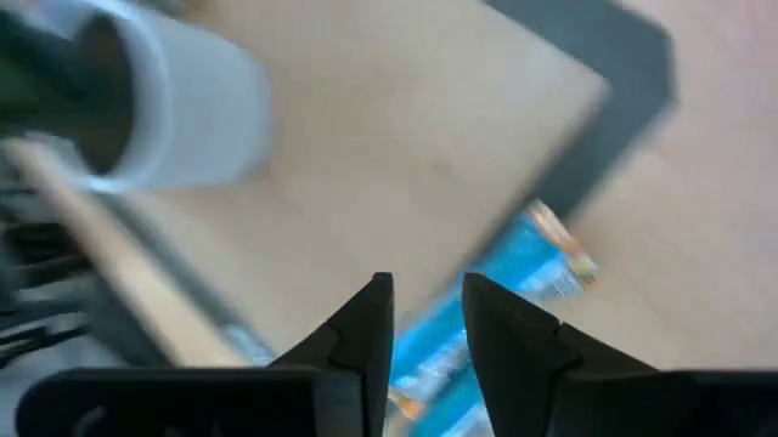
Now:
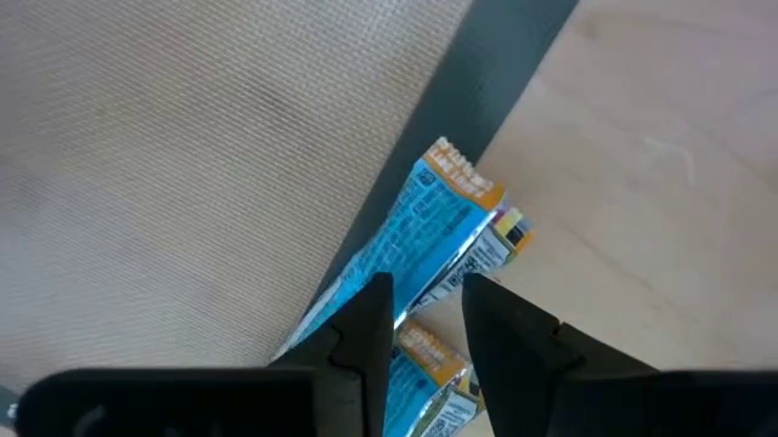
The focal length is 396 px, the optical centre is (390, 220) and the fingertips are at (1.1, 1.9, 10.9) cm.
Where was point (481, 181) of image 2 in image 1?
[566, 234]
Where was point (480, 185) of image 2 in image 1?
[564, 236]
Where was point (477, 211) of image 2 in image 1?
[560, 254]
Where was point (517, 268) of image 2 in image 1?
[586, 302]
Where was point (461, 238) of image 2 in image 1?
[546, 270]
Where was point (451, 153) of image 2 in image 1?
[547, 212]
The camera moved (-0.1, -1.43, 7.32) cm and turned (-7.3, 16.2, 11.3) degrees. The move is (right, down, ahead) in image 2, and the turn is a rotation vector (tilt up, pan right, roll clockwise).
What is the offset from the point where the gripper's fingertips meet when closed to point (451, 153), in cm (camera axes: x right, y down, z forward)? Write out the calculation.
Match in image 1: (547, 212)
Lens distortion: small, but the point shifts too little to triangulate reliably
Depth: about 12.6 cm
Right of the camera = (x - centre x) * depth / focal length = (451 - 390) * 12.6 / 396 = 1.9 cm
Down from the camera = (y - centre y) * depth / focal length = (153 - 220) * 12.6 / 396 = -2.1 cm
From the fingertips = (right, down, depth) - fingertips = (1.9, -2.1, 12.6) - (1.1, 1.9, 10.9) = (0.8, -4.0, 1.7) cm
Is that point where the fingertips would close? no
